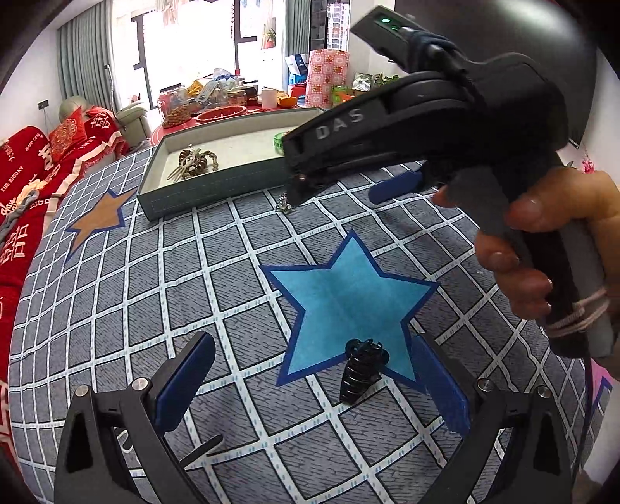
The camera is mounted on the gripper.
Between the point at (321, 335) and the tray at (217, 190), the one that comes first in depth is the point at (321, 335).
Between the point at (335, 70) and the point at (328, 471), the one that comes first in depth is the point at (328, 471).
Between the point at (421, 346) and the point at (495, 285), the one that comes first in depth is the point at (421, 346).
